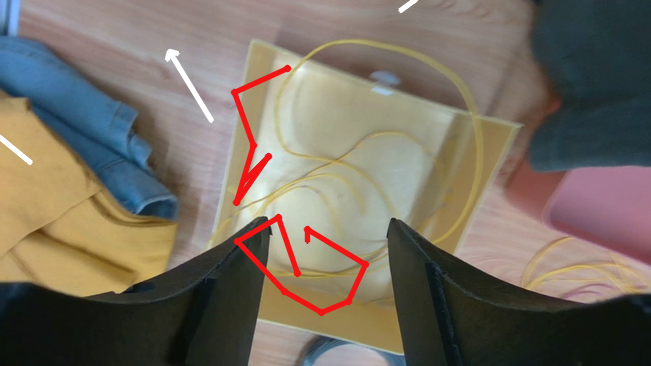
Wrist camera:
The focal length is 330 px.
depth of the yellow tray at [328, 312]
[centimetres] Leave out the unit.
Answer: 29.0
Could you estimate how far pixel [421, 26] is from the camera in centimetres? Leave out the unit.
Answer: 25.9
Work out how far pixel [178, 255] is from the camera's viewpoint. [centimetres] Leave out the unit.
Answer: 30.6
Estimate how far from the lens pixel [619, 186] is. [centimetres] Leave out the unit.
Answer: 29.6
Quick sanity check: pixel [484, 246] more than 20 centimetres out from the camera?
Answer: yes
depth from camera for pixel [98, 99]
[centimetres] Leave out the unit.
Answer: 24.1
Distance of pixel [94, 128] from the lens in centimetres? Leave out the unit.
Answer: 23.6
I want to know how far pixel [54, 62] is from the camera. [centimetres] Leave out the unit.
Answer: 24.4
